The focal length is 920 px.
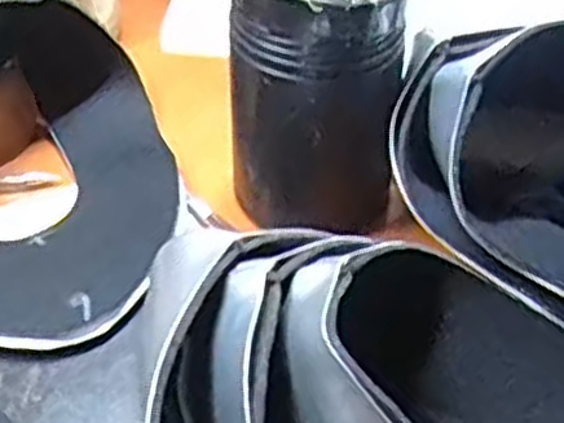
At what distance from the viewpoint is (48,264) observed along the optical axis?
492 mm

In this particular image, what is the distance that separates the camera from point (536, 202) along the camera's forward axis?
0.526 meters

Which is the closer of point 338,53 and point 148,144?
point 338,53

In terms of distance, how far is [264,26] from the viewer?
449 millimetres

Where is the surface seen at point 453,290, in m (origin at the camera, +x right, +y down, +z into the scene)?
(0.075, 0.034, 0.403)

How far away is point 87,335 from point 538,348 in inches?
8.22

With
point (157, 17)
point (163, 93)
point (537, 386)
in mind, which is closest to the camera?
point (537, 386)

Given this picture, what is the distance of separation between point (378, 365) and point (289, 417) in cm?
6.4

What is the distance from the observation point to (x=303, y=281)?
1.211 ft

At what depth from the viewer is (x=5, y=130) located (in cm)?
57.7

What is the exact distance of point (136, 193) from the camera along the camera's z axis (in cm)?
53.1

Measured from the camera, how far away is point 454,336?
1.322 ft

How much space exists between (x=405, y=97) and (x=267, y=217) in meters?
0.113

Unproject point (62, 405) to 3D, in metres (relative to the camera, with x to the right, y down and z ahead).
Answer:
(-0.101, 0.089, 0.428)

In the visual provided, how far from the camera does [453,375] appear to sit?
1.324ft

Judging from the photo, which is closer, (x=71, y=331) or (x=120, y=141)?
(x=71, y=331)

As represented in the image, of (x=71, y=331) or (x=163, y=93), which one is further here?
(x=163, y=93)

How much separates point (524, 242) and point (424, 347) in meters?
0.087

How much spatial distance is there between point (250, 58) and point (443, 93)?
0.098 m

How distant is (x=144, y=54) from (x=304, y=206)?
0.198 m

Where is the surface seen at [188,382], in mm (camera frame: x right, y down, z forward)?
(-38, 68, 372)

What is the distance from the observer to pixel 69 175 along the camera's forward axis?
1.845 feet

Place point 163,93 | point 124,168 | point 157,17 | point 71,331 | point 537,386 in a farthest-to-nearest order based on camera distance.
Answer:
point 157,17 → point 163,93 → point 124,168 → point 71,331 → point 537,386
